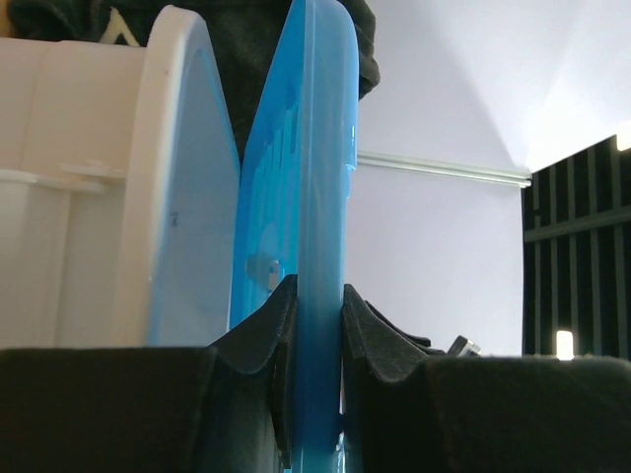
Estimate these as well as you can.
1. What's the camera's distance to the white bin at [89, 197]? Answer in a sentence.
The white bin at [89, 197] lies at roughly 4.6 in from the camera.
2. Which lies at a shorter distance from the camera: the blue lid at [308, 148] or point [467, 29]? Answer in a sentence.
From the camera's viewpoint, the closer of the blue lid at [308, 148] and point [467, 29] is the blue lid at [308, 148].
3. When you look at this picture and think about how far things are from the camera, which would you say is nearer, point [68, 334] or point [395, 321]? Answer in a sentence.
Of point [68, 334] and point [395, 321], the one in front from the camera's view is point [68, 334].
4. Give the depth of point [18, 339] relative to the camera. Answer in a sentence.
From where the picture was taken, point [18, 339] is about 4.4 in away.
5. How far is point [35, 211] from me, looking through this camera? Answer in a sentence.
From where the picture was taken, point [35, 211] is about 4.4 in away.
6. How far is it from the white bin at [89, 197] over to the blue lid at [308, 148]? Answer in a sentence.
A straight line from the white bin at [89, 197] to the blue lid at [308, 148] would be 2.7 in long.
